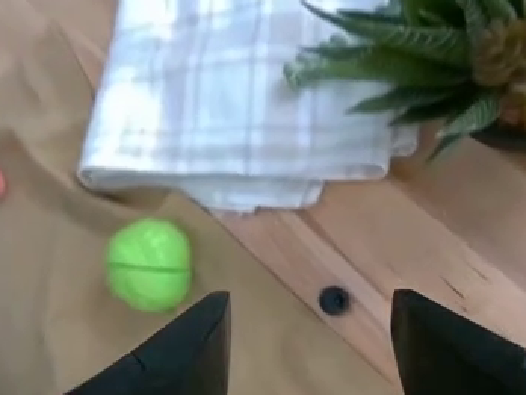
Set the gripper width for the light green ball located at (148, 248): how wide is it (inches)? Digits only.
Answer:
1.8
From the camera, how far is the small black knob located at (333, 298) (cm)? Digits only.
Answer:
25.2
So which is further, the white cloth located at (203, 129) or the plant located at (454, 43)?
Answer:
white cloth
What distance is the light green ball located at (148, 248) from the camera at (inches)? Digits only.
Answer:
10.6
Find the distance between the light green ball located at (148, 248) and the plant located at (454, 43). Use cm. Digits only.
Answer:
18.1
